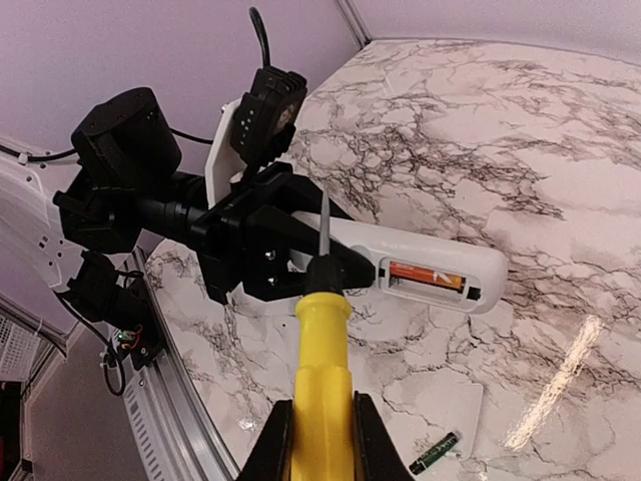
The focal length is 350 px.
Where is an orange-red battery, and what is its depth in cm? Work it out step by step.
Pixel: (426, 274)
Edge pixels: (389, 268), (463, 284)
Size in pixels = √((463 - 389)² + (284 - 268)²) = 76 px
Physical size ≈ 4.4 cm
Distance = focal length × physical size / size in pixels = 350 × 4.4 / 76 = 20.3 cm
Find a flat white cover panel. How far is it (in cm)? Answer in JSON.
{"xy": [465, 410], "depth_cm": 22.5}
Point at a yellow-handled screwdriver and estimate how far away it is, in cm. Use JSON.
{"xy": [321, 371], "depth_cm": 9.1}
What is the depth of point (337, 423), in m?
0.081
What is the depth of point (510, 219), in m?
0.298
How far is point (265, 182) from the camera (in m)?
0.231
